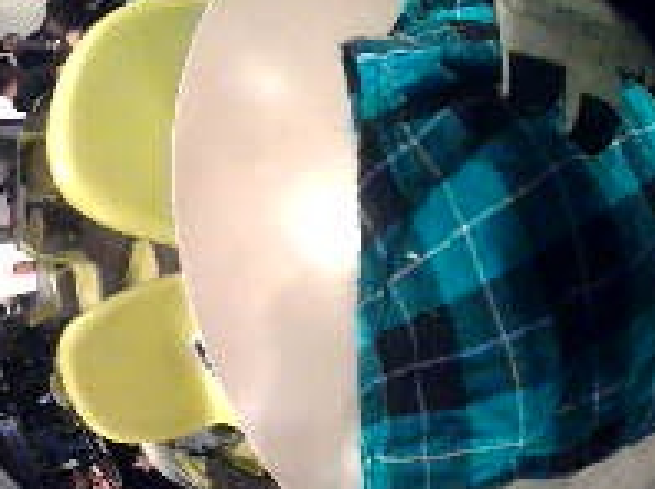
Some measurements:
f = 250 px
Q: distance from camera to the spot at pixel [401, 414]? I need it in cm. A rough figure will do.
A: roughly 10 cm
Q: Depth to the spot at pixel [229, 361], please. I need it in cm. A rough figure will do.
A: roughly 17 cm
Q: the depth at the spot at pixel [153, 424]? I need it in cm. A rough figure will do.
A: roughly 45 cm
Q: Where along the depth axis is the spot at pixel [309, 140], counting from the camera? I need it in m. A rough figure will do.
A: roughly 0.15 m
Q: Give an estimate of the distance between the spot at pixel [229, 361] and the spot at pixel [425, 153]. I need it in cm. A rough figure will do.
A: roughly 19 cm
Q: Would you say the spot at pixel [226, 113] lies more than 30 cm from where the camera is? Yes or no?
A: no
